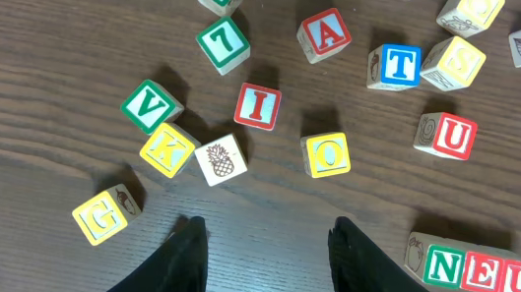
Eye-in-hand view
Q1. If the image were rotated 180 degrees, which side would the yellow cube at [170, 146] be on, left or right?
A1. Right.

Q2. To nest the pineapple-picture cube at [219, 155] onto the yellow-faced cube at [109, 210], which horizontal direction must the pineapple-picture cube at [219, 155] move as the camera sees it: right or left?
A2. Left.

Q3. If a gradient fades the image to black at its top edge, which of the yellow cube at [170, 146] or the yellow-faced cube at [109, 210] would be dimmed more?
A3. The yellow cube.

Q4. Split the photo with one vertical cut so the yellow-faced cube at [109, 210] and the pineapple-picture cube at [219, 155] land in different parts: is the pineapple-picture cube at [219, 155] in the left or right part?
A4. Right.

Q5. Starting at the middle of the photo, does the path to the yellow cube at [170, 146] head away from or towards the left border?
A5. Towards.

